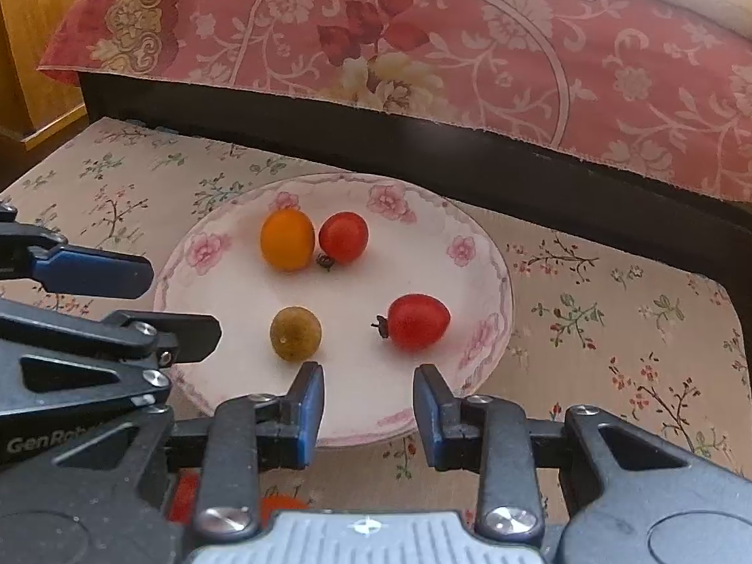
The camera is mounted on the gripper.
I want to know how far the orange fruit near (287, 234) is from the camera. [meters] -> 0.269 meters
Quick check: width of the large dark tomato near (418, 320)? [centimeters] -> 3.0 centimeters
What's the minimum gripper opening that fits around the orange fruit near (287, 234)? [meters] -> 0.031 meters
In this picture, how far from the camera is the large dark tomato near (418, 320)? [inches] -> 9.1 inches
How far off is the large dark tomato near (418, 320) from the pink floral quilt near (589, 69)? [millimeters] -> 185 millimeters
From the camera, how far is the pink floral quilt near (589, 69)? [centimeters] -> 26.0 centimeters
